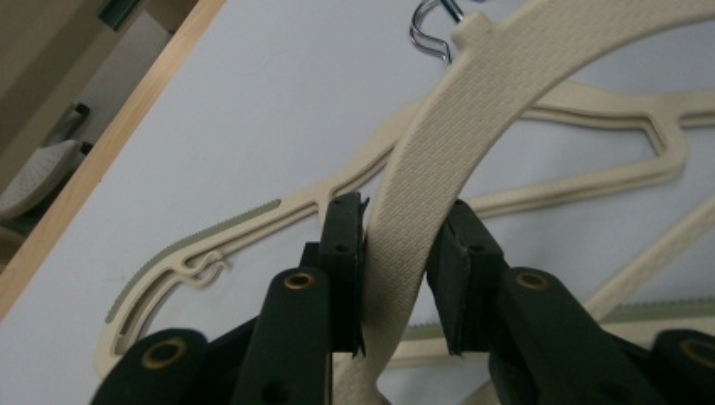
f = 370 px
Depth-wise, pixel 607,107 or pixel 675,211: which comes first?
Pixel 675,211
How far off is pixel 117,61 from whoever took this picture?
186.2 cm
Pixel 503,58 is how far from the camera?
7.1 cm
